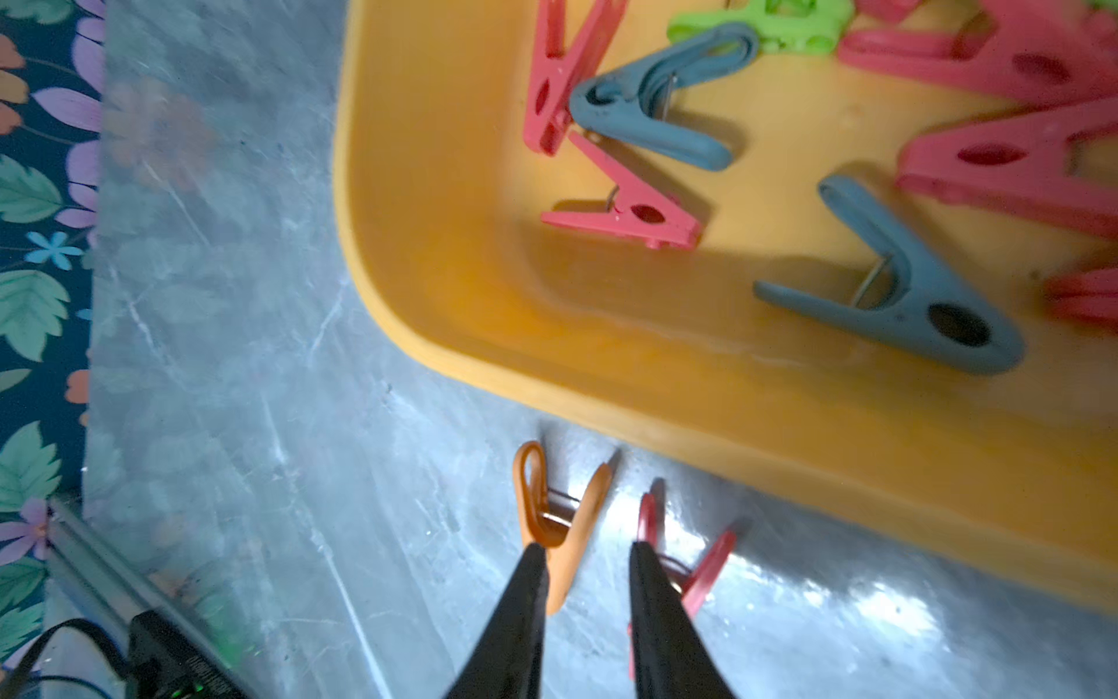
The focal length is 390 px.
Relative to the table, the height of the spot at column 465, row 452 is 0.000 m.
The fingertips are 0.047 m off the table.
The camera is 0.134 m above the table.
